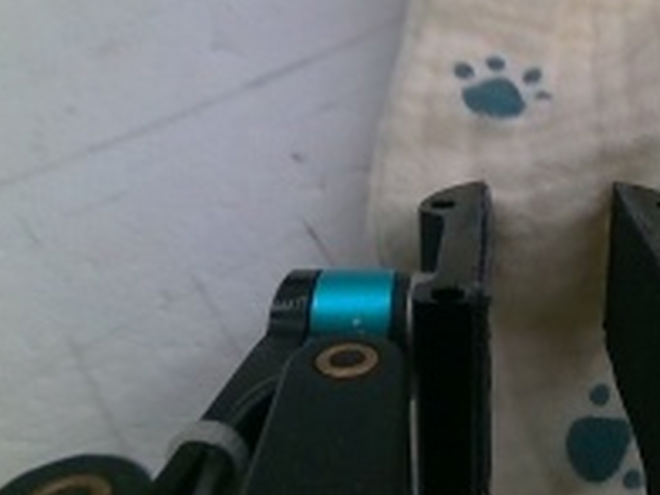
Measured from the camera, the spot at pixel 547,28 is 14.0 cm away.
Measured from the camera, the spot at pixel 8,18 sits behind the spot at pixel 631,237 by 6.4 cm.
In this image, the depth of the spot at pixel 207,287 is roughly 12.3 cm.
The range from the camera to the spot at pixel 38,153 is 13.5 cm.
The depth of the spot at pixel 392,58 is 14.3 cm.
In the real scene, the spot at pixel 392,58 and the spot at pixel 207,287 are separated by 5.7 cm, point to point.
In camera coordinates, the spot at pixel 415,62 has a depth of 13.5 cm.
